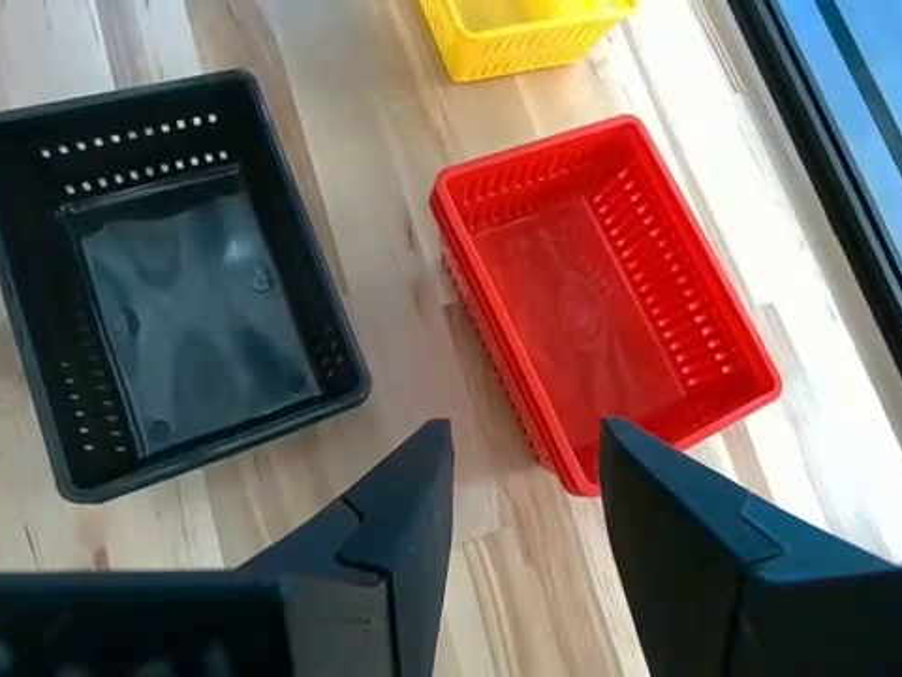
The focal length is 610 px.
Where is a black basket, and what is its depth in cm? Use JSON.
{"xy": [186, 341], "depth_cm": 28.9}
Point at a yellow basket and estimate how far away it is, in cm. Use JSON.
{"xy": [498, 36], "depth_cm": 33.2}
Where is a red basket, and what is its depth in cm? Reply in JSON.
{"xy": [607, 313], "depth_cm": 33.8}
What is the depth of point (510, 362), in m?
0.26
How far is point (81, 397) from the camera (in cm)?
24.8
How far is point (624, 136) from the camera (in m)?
0.31
